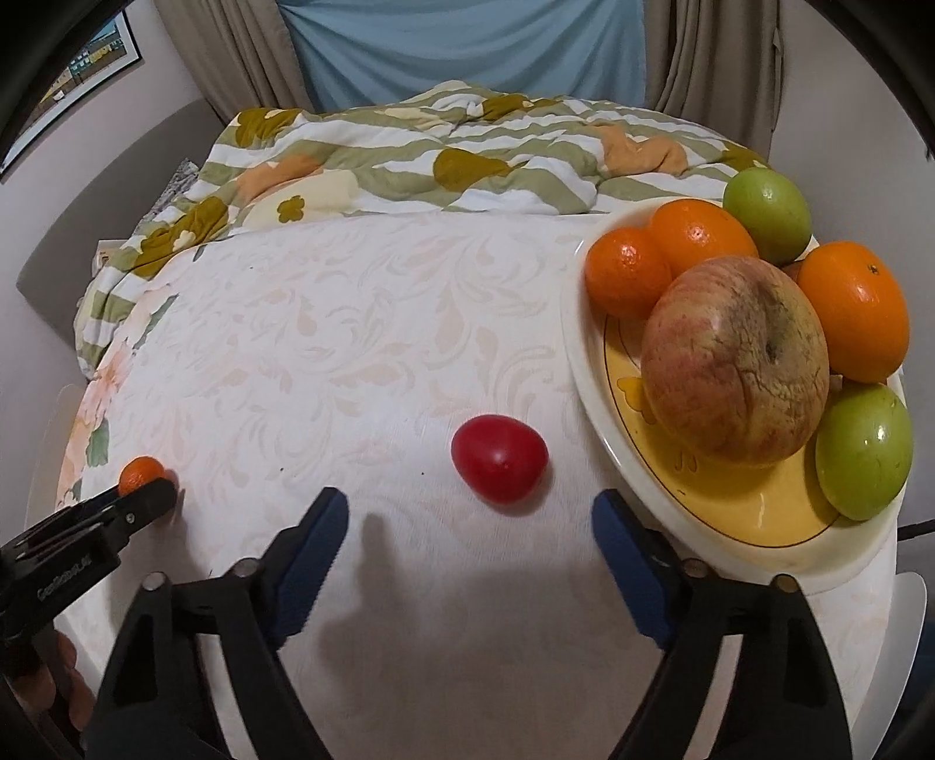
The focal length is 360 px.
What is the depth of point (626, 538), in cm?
8.3
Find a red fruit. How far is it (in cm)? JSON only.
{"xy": [501, 458], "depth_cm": 11.4}
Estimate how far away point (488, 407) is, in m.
0.15
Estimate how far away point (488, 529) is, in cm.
12.6
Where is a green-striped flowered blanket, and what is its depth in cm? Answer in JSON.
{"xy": [433, 159], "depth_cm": 54.3}
